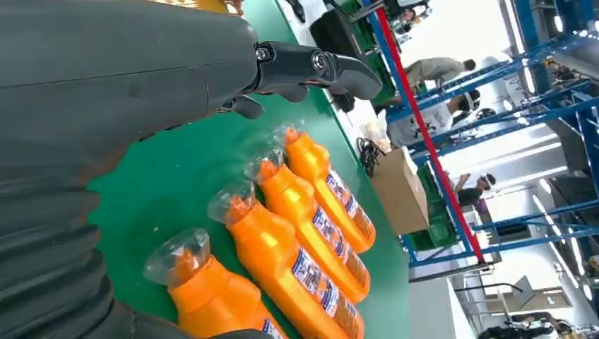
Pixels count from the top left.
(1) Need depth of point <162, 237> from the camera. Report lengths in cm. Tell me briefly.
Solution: Looking through the camera, point <162, 237> is about 28.0 centimeters away.
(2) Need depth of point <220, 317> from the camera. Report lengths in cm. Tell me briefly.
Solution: Looking through the camera, point <220, 317> is about 24.5 centimeters away.
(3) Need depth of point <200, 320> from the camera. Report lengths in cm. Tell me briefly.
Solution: Looking through the camera, point <200, 320> is about 24.4 centimeters away.
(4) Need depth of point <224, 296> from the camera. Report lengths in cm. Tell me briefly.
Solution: Looking through the camera, point <224, 296> is about 25.2 centimeters away.
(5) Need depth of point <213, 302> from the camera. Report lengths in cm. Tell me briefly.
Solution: Looking through the camera, point <213, 302> is about 24.7 centimeters away.
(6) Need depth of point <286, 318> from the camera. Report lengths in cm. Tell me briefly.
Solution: Looking through the camera, point <286, 318> is about 37.2 centimeters away.
